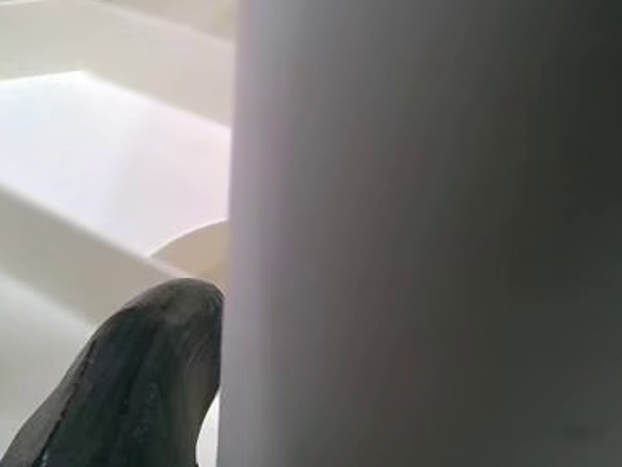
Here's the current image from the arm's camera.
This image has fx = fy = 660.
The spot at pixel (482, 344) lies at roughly 6cm from the camera.
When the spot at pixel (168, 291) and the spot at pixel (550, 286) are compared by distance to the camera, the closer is the spot at pixel (550, 286).
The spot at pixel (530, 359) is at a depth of 6cm.
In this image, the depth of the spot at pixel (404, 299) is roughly 7cm.
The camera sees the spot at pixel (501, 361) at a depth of 6cm.
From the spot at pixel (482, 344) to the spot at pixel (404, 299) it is 1cm.
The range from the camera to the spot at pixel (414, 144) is 7cm.
